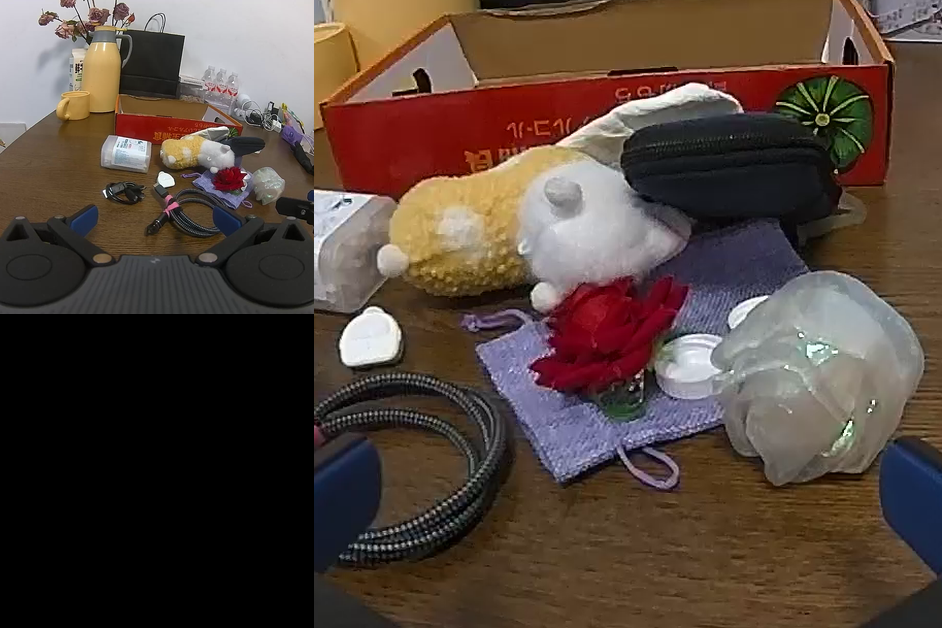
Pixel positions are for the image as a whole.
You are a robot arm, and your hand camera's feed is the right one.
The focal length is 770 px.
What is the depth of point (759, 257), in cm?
31.8
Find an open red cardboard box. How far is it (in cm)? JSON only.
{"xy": [520, 106], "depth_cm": 40.5}
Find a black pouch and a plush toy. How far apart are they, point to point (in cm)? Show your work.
Black pouch: pixel (729, 166), depth ≈ 26.2 cm
Plush toy: pixel (538, 228), depth ≈ 28.3 cm
Difference in the image plane ≈ 7.1 cm
Depth difference = 28.3 − 26.2 = 2.1 cm
Straight-line distance = √(difference in the image plane² + depth difference²) = √(7.1² + 2.1²) = 7.4 cm
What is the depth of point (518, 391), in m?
0.276
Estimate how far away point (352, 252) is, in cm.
34.3
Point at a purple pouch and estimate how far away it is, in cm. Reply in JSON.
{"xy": [575, 426], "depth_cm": 25.6}
